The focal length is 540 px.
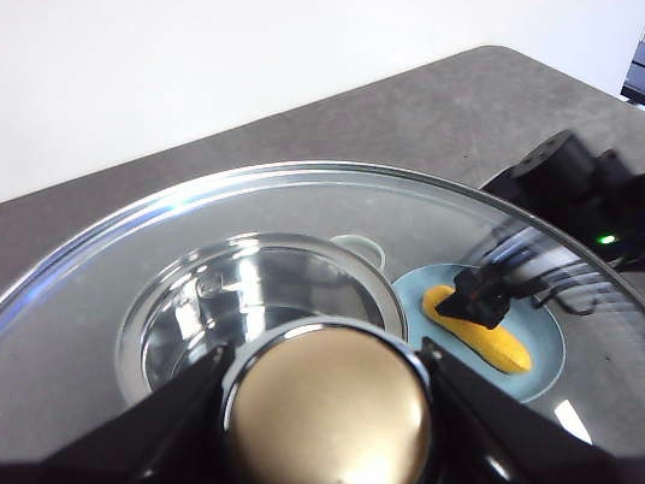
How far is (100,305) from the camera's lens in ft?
0.677

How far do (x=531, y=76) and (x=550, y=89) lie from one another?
5.8 centimetres

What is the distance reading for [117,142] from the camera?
847mm

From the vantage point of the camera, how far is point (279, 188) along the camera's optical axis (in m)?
0.231

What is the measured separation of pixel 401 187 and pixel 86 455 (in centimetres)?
18.0

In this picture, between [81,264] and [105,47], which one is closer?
[81,264]

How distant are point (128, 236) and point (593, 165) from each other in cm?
39.3

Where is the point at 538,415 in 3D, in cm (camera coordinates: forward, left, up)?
(9.3, -3.7, -3.0)

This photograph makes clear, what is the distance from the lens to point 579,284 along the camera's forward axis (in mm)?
205

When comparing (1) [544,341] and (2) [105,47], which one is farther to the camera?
(2) [105,47]

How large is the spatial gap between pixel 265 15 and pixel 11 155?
423 millimetres

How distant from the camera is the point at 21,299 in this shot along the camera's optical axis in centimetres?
18.9

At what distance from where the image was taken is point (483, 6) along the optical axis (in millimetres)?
1121

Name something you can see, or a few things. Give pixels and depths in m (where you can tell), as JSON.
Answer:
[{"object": "steamer", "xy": [252, 305]}, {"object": "plate", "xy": [542, 349], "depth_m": 0.590}, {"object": "glass lid", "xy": [113, 305]}, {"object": "corn", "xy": [479, 332], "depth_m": 0.588}]

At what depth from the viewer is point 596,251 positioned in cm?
47.5

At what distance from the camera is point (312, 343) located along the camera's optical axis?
11.0 centimetres

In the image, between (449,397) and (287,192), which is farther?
(287,192)

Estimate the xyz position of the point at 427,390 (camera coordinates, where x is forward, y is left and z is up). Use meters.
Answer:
(0.109, -0.021, -0.030)
